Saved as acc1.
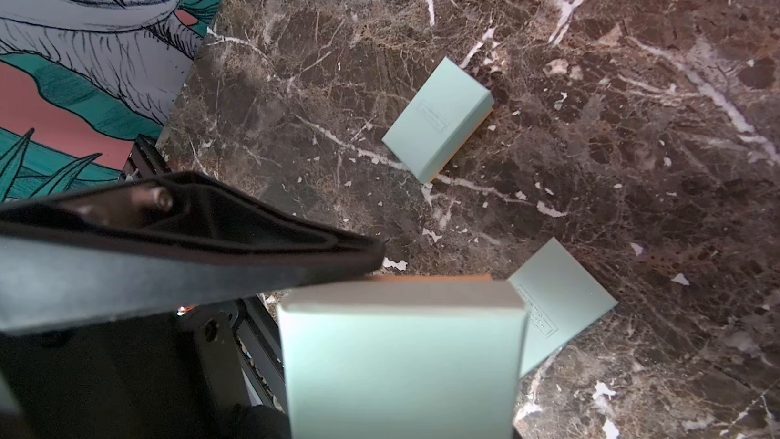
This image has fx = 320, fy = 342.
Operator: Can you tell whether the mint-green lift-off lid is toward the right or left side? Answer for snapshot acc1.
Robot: right
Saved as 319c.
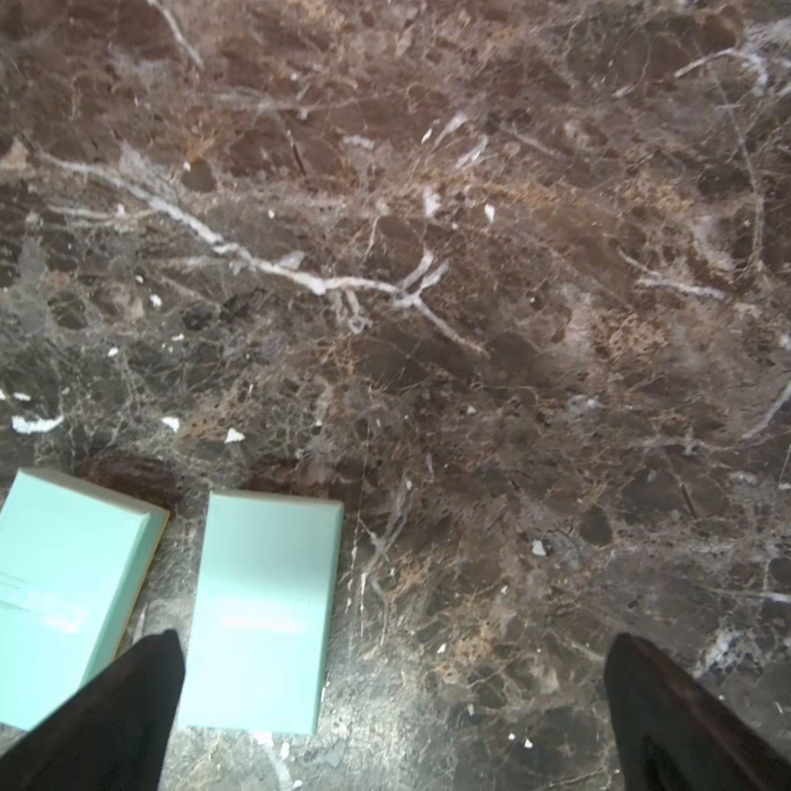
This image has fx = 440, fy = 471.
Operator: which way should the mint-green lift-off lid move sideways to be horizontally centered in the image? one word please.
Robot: right
